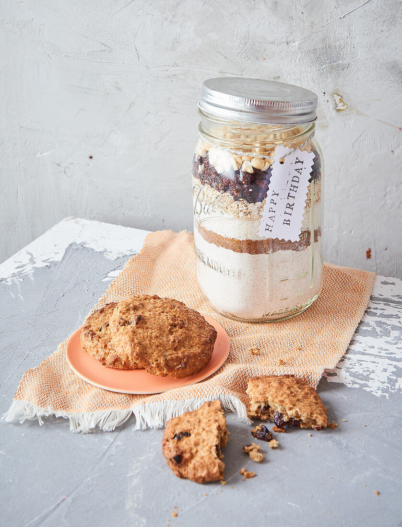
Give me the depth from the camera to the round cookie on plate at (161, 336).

508 mm

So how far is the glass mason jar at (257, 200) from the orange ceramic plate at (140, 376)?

154 mm

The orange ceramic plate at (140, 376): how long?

108 mm

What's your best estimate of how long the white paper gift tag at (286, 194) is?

67 mm

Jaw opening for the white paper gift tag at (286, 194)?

28 mm

